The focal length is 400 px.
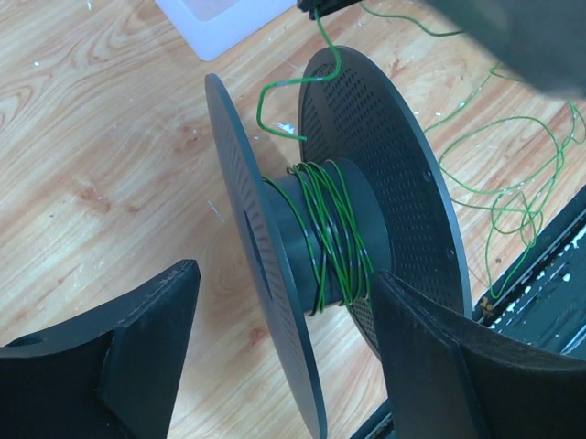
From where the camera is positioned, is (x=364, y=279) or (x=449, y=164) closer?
(x=364, y=279)

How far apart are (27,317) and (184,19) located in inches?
10.06

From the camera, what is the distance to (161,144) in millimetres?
321

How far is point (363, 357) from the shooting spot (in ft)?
1.089

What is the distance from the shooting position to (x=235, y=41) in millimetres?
333

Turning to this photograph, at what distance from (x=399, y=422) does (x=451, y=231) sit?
0.219 feet

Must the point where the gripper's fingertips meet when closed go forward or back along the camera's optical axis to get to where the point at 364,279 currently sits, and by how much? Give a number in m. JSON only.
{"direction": "forward", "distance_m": 0.048}

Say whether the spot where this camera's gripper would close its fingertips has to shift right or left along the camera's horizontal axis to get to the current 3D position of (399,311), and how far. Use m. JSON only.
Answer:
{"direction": "right", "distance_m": 0.032}

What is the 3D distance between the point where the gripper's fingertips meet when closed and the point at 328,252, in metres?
0.045

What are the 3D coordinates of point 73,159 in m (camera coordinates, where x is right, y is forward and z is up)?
(-0.174, 0.308, 0.047)

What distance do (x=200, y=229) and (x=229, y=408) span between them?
0.474ft

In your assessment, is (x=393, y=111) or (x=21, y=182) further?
(x=21, y=182)

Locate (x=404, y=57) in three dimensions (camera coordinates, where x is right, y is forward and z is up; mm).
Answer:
(102, 365, 149)

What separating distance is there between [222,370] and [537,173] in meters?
0.337

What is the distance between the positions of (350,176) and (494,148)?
0.785 feet

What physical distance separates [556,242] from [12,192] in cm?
47.3

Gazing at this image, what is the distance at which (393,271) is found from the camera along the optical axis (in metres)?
0.193

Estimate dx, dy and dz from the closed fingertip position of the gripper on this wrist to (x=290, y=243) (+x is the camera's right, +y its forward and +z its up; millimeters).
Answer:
(2, 40, 8)

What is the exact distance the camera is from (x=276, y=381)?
12.50 inches

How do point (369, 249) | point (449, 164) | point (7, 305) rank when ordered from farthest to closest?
point (449, 164), point (7, 305), point (369, 249)

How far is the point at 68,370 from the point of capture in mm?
60

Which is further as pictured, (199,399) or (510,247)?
(510,247)

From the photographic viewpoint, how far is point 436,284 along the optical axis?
0.159 meters

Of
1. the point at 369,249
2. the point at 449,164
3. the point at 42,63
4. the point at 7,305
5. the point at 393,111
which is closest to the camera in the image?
the point at 393,111

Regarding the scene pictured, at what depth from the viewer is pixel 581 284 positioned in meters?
0.372

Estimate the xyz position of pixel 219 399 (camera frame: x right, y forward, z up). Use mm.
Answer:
(-58, 309, -142)

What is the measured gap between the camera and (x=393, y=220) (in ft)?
0.592
